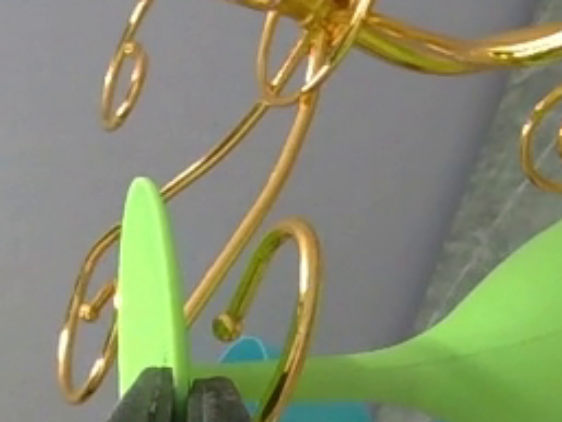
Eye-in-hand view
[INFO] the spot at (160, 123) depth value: 67.1 centimeters.
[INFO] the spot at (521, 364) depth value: 16.2 centimeters.
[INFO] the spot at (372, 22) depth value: 24.7 centimeters.
